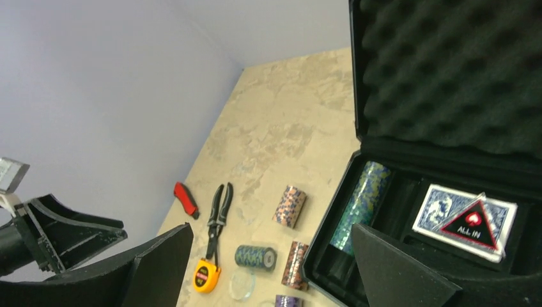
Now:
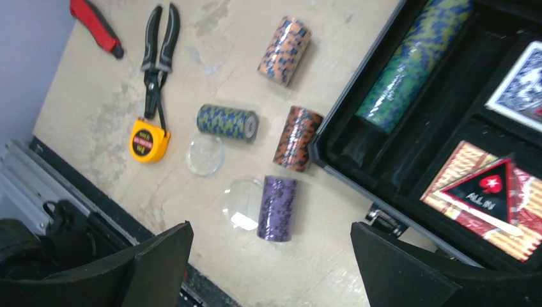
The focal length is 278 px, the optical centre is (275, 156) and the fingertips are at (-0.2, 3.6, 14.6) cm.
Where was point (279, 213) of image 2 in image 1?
out of view
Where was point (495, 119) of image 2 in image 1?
[421, 238]
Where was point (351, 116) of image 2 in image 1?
[327, 245]
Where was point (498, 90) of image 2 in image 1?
[417, 217]
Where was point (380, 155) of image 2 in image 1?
[350, 271]
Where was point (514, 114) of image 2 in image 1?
[431, 233]
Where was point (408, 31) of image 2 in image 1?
[355, 186]
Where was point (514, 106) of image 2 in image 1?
[429, 227]
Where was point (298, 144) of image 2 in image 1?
[296, 268]
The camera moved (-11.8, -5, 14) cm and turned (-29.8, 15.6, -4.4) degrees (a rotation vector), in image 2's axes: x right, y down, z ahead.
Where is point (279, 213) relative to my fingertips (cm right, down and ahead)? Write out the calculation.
Match in image 1: out of view, so can't triangulate
Depth by eye ≈ 29.9 cm
Right of the camera = (x - centre x) · depth / focal length = (279 - 275) · 29.9 / 278 = 0.4 cm
Down from the camera = (y - centre y) · depth / focal length = (213 - 156) · 29.9 / 278 = 6.1 cm
From the fingertips = (right, down, depth) - fingertips = (0.4, 6.1, 29.9) - (-0.2, 3.6, 14.6) = (0.6, 2.5, 15.3) cm
Between the fingers? no
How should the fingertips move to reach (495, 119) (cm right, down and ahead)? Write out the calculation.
Match in image 1: (421, 238)
Lens distortion: small
Corrected for the turn = (421, 238) rotated by (29.8, -15.6, 4.4) degrees = (331, 96)
Shift in x = 331 - 495 = -164 px
Pixels from centre = 331 - 275 = 56 px
Depth = (focal length · move right - pixels from centre · move ahead) / shift = (278 · (-11.8) - 56 · 14) / (-164) = (-3280.4 - 784) / (-164) = -4064.4 / (-164) = 24.8 cm
Right of the camera ≈ 19.9 cm
Down from the camera ≈ -3.4 cm
From the fingertips = (right, down, depth) - fingertips = (19.9, -3.4, 24.8) - (-0.2, 3.6, 14.6) = (20.1, -7.0, 10.2) cm
Between the fingers? no
